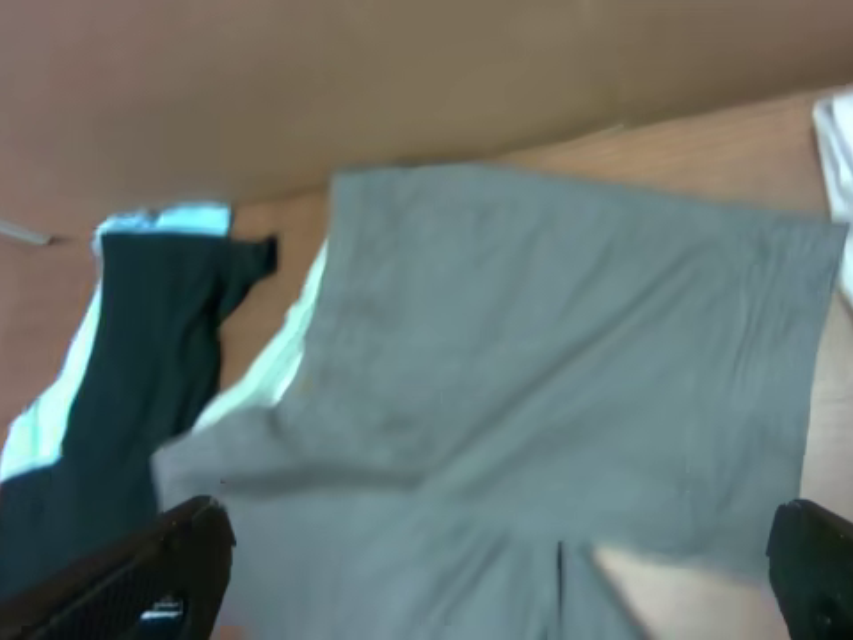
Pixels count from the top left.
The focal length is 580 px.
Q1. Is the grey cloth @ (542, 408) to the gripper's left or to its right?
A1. right

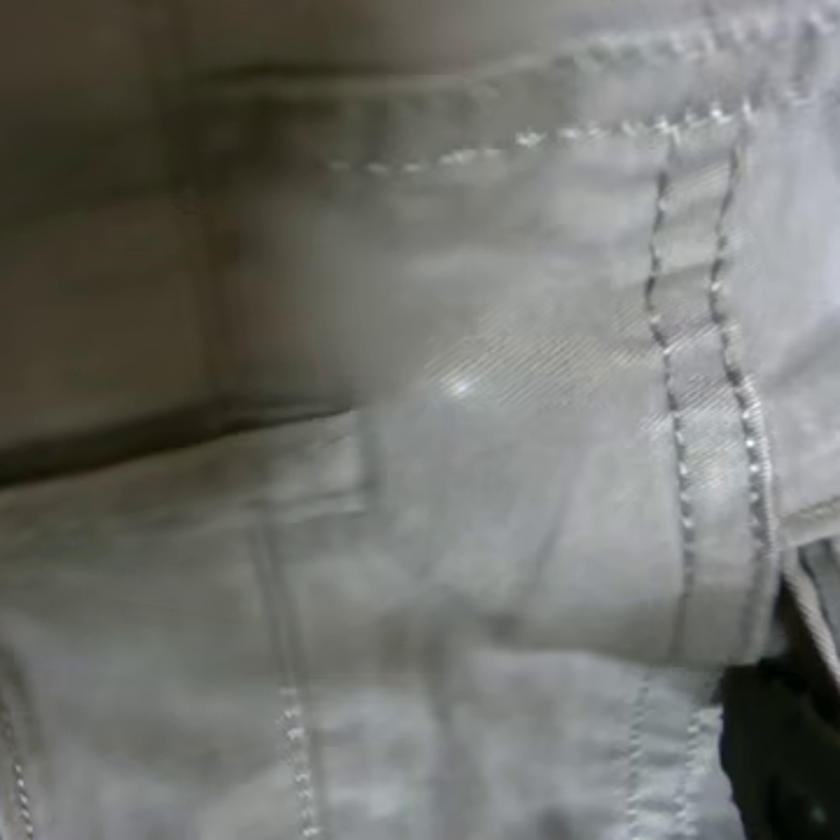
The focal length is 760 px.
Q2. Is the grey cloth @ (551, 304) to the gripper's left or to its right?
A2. right

